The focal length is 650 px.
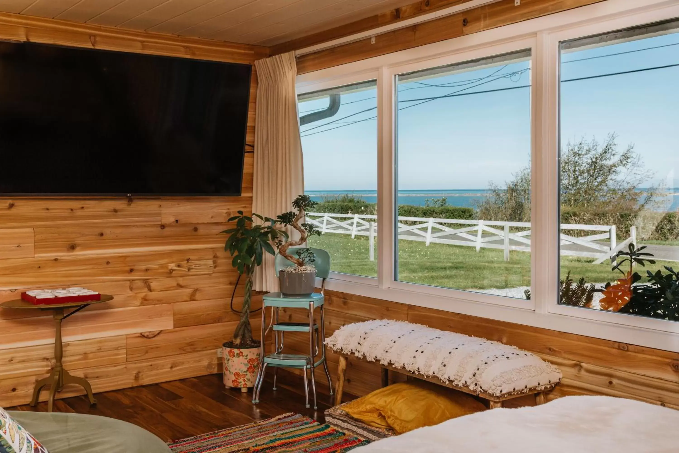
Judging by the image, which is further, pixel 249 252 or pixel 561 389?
pixel 249 252

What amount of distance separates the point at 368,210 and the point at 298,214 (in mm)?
469

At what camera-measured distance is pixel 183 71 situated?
13.8ft

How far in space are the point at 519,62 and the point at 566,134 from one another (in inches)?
19.1

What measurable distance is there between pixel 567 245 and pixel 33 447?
241 centimetres

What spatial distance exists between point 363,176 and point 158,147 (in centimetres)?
138

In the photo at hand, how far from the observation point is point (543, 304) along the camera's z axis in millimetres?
3146

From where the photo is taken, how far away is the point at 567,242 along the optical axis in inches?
122

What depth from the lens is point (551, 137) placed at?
3.11 metres

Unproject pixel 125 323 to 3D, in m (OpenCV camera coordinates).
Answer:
(-1.47, 0.67, 4.45)

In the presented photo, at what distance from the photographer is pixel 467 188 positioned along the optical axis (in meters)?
3.63

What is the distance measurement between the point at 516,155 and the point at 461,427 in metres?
1.90

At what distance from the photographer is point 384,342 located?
11.1ft

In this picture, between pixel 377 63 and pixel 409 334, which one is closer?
pixel 409 334

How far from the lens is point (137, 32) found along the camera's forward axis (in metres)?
4.39

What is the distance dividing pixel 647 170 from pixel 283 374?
2922 mm

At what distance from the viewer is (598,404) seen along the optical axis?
2.04 m

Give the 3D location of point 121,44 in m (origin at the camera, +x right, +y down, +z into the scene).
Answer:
(-1.46, -1.22, 4.34)

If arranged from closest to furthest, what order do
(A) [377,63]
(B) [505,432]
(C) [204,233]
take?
(B) [505,432]
(A) [377,63]
(C) [204,233]

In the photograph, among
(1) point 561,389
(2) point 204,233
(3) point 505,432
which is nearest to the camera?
(3) point 505,432

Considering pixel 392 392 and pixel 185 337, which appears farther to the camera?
pixel 185 337

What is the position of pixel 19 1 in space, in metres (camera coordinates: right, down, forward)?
(-1.81, -1.27, 3.66)

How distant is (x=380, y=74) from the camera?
406cm
